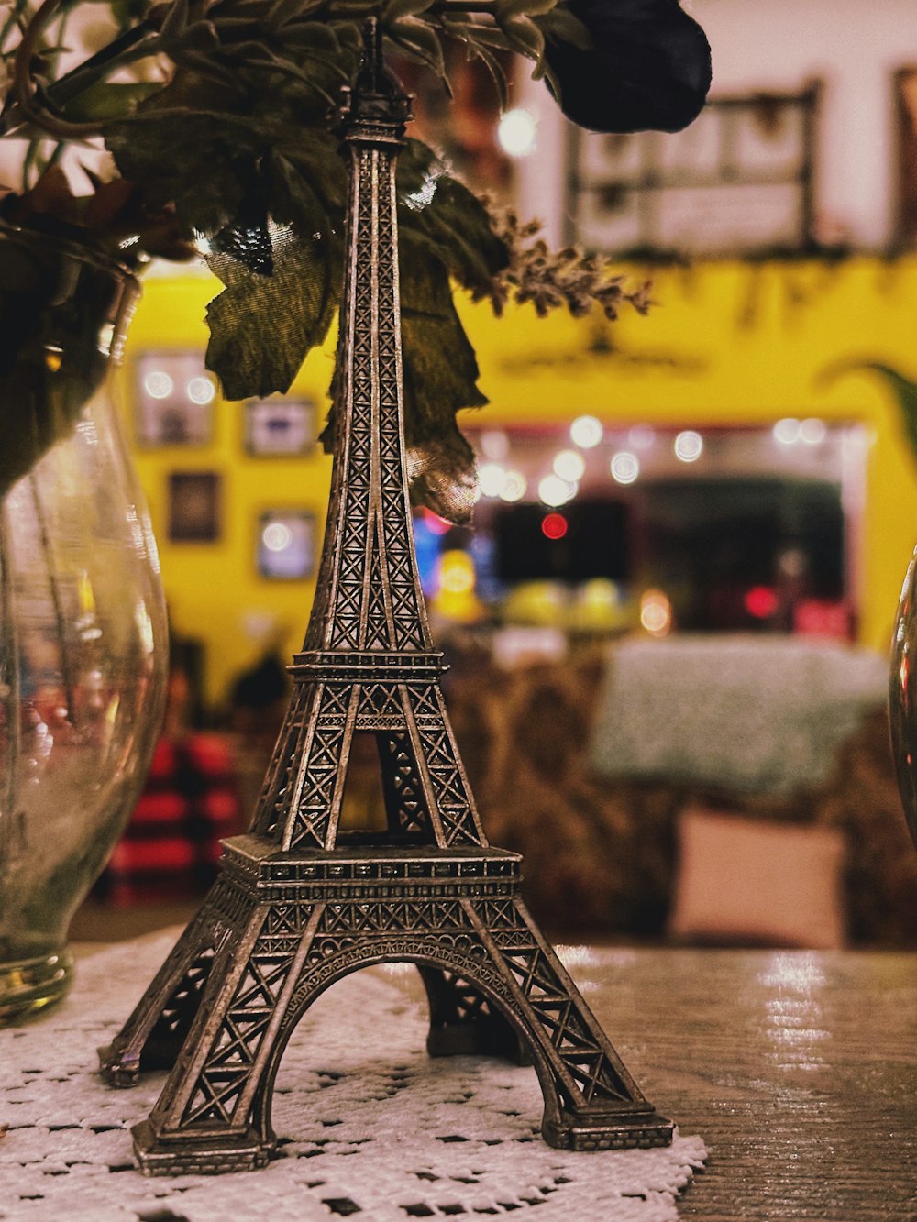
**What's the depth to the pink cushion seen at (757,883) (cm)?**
around 480.4 centimetres

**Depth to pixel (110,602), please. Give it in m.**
around 1.781 metres

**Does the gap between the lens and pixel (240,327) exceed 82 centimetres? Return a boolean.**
true

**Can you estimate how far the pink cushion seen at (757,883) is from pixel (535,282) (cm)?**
around 324.6 centimetres

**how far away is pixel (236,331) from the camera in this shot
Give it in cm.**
around 168.1 centimetres

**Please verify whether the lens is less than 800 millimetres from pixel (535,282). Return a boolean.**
false

